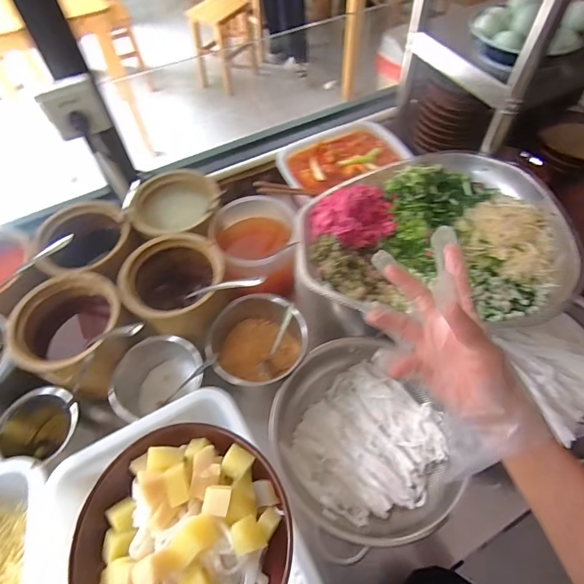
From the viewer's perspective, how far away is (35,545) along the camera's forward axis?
47.2 centimetres

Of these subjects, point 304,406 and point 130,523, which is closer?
point 130,523

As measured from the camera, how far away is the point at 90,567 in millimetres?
330

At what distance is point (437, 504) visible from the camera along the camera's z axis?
21.11 inches

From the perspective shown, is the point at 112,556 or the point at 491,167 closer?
the point at 112,556

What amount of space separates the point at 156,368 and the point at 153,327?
110 millimetres

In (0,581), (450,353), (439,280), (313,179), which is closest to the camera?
(439,280)

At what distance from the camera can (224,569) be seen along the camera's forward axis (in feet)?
1.048

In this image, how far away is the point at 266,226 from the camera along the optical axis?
2.631ft

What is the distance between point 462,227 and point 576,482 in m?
0.495

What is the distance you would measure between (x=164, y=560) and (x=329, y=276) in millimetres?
432

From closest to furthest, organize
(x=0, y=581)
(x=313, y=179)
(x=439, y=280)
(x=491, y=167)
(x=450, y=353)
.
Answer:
1. (x=439, y=280)
2. (x=450, y=353)
3. (x=0, y=581)
4. (x=491, y=167)
5. (x=313, y=179)

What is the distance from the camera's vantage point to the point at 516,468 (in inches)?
13.12

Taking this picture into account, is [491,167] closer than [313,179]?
Yes

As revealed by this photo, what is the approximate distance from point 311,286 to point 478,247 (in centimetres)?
31.5

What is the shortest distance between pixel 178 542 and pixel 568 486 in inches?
12.42

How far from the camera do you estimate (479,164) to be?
0.742 m

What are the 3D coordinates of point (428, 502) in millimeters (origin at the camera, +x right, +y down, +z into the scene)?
(193, 299, 548)

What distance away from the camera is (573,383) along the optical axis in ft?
1.917

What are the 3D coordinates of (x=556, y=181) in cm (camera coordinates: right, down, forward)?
(69.8, -29.2, 102.0)

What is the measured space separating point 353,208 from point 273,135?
425mm

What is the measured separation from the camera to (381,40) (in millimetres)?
2378

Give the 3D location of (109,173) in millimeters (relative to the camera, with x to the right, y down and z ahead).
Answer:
(-363, -236, 770)
